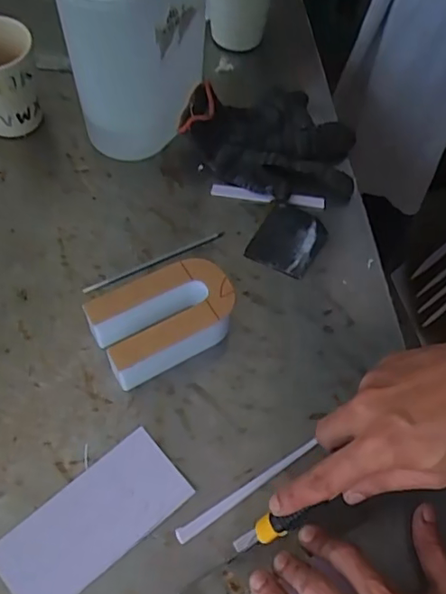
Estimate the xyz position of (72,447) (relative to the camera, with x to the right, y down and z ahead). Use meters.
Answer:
(-0.114, 0.114, 0.419)

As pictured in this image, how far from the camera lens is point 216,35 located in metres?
0.67

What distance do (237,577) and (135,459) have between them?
110mm

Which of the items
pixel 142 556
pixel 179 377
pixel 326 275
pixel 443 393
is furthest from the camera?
pixel 326 275

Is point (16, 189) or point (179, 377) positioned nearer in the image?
point (179, 377)

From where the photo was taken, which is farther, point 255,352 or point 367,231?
point 367,231

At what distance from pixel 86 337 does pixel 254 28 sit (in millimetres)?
417

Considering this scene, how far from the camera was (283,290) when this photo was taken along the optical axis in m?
0.50

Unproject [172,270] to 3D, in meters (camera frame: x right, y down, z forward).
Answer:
(-0.041, -0.021, 0.457)

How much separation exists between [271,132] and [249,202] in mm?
79

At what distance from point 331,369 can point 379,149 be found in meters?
0.44

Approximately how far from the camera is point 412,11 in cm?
66.6

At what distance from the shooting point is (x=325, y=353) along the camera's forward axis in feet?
1.54

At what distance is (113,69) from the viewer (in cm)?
46.5

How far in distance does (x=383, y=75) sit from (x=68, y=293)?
0.49 metres

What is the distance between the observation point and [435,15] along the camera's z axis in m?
0.65

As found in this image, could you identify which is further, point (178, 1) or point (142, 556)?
point (178, 1)

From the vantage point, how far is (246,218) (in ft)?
1.77

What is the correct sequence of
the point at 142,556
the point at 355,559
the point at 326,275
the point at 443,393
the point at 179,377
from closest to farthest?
1. the point at 443,393
2. the point at 355,559
3. the point at 142,556
4. the point at 179,377
5. the point at 326,275

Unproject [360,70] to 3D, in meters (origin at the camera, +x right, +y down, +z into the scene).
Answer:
(0.175, -0.287, 0.735)

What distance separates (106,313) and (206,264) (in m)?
0.09

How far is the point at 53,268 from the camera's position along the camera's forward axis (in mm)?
503

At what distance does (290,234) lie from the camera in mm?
528
